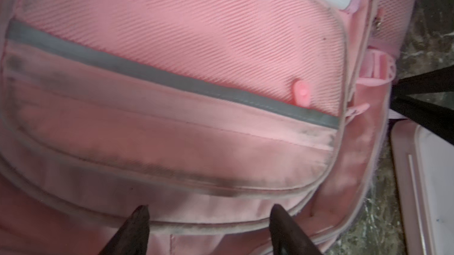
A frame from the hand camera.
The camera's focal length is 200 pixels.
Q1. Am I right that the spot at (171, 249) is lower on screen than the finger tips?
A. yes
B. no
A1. A.

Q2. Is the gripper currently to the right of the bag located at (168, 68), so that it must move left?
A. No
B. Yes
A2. B.

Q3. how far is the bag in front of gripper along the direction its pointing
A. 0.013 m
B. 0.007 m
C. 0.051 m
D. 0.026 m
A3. C.

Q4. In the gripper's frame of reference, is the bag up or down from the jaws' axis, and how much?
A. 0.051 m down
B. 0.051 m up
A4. B.

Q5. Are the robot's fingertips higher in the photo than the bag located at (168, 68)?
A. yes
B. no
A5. B.

